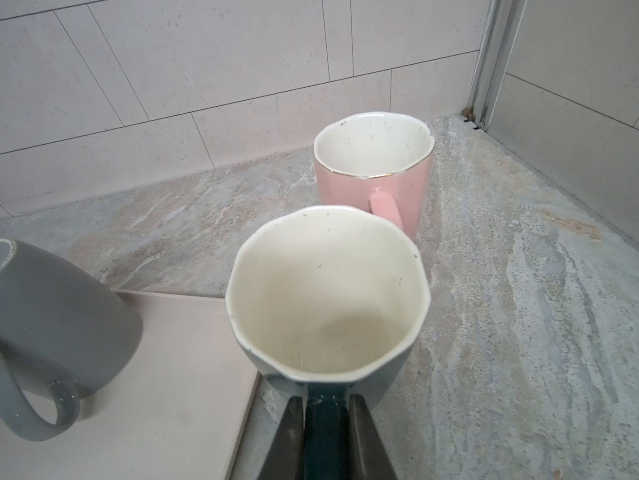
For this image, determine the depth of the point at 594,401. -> About 161 millimeters.
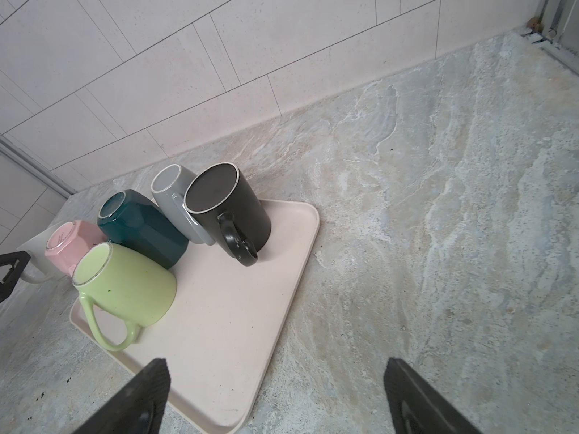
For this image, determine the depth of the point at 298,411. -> About 214 millimeters.
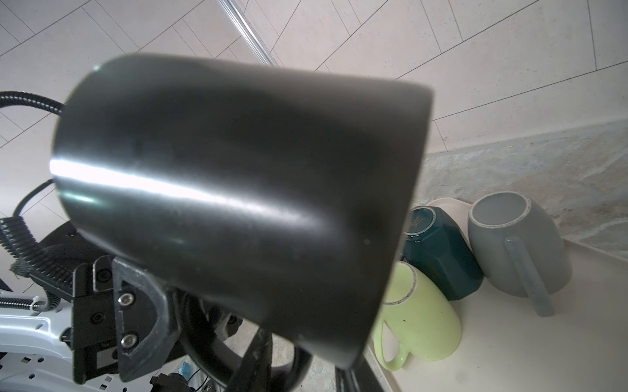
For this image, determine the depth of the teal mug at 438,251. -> About 270 millimeters.
